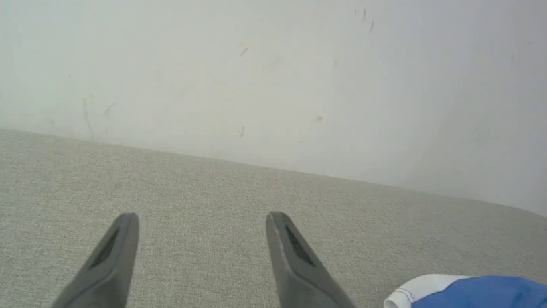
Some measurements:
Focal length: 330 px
In three-dimensional space, how far apart are point [539, 297] and point [418, 51], in centimeters? Roughly is fine. Reply in plain English.
approx 44 centimeters
In three-dimensional space, how far apart are point [35, 142] and point [157, 171], in centimeters? Roughly is fine. Reply in plain English.
approx 16 centimeters
In three-dimensional space, how far apart are point [493, 159] and point [90, 215], in centimeters? Roughly is fine. Reply in plain English.
approx 75 centimeters
In this image, is point [90, 215] over 20 centimeters away from the camera? Yes or no?
yes
